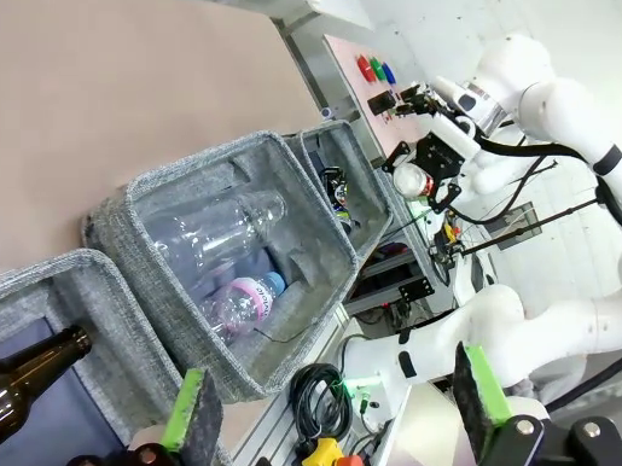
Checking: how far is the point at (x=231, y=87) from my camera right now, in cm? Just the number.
68.7
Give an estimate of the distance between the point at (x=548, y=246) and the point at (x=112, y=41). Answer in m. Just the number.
3.352
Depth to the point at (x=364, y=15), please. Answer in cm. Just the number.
249.8
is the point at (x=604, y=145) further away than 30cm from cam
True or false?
true
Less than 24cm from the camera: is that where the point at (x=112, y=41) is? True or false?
false
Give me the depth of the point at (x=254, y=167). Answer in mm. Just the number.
577
